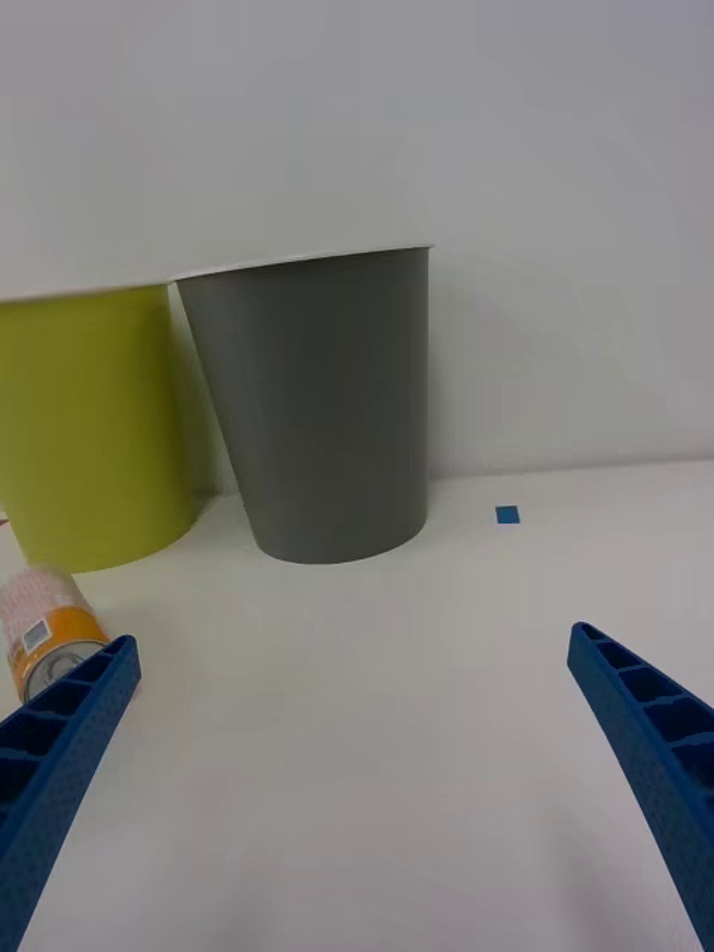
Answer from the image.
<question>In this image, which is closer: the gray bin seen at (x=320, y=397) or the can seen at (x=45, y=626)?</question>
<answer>can</answer>
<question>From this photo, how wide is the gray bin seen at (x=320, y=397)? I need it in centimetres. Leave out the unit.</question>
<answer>16</answer>
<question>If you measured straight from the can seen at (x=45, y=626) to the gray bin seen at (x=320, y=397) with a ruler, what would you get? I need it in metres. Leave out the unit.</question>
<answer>0.22</answer>
